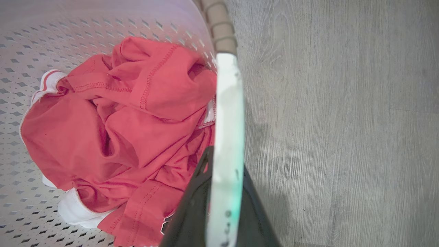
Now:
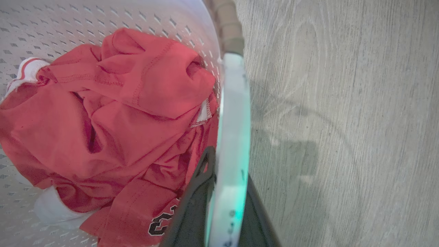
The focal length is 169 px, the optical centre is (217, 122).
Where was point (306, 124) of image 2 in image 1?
[286, 66]
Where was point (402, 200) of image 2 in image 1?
[351, 104]
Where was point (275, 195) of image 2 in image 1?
[272, 106]
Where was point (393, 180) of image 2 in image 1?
[343, 93]
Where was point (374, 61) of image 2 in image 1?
[321, 30]
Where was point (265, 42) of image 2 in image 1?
[259, 25]
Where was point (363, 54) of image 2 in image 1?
[313, 27]
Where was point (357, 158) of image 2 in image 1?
[318, 82]
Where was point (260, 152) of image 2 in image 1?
[261, 83]
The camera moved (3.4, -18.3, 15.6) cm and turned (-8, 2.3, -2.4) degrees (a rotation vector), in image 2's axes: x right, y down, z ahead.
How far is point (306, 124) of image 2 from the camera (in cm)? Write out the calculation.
Same point in image 1: (286, 66)
Lens distortion: small
Corrected for the turn = (286, 66) rotated by (8, -2.3, 2.4) degrees = (285, 43)
Disparity in y = 43 - 124 = -81 px
Pixels from centre = 43 - 122 = -79 px
Depth = (focal length * move down - pixels from centre * move ahead) / disparity = (169 * (-18.3) - (-79) * 15.6) / (-81) = (-3092.7 - (-1232.4)) / (-81) = -1860.3 / (-81) = 23.0 cm
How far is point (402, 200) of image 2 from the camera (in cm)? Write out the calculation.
Same point in image 1: (351, 104)
Lens distortion: too large to triangulate
Estimated depth ≈ 21.2 cm
